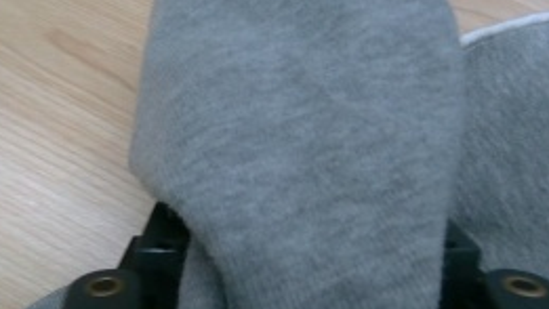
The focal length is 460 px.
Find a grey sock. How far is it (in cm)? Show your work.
Pixel: (299, 106)
Edge pixels: (130, 159), (446, 197)
Span in pixels = √((446 - 130)² + (197 - 159)²) = 318 px
Real span ≈ 5.9 cm
Distance from the camera = focal length · real span / span in pixels = 460 · 5.9 / 318 = 8.5 cm
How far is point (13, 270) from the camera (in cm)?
13.0
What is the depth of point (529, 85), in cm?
15.4
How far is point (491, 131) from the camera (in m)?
0.144
